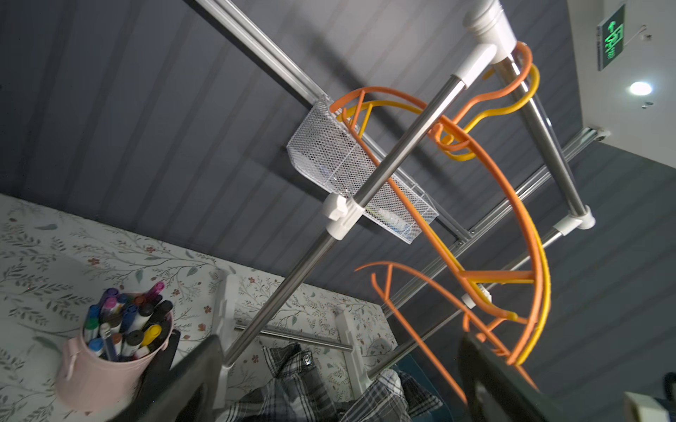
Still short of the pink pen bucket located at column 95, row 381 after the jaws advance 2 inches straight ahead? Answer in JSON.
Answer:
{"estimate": true}
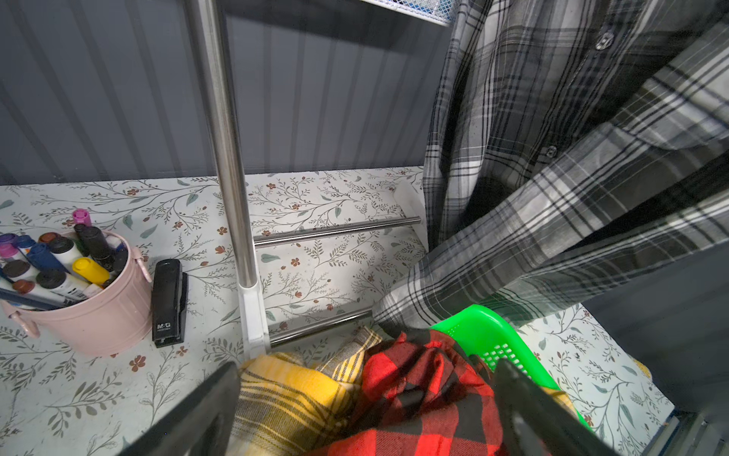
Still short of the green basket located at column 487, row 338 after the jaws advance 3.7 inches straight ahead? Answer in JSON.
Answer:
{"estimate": true}
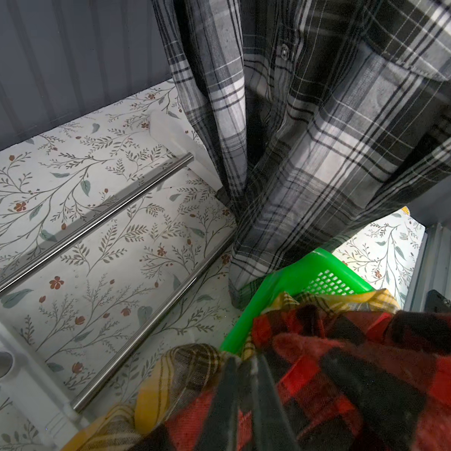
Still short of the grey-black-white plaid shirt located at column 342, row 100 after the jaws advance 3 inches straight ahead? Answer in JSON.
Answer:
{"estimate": true}
